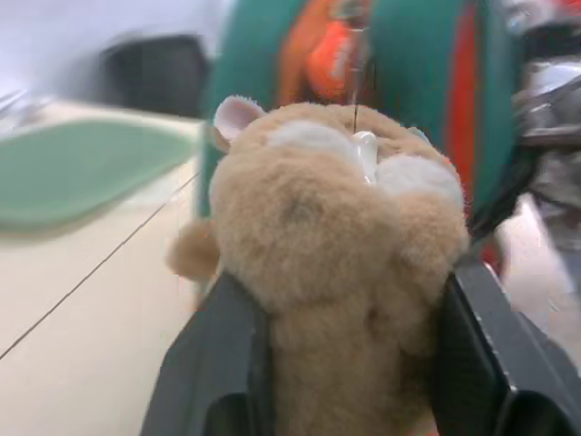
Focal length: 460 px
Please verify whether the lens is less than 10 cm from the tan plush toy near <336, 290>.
yes
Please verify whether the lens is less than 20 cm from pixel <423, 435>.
yes
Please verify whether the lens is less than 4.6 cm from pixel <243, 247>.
no
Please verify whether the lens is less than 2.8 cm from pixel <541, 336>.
no
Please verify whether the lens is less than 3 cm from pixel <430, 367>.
no
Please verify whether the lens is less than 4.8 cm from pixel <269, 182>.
no
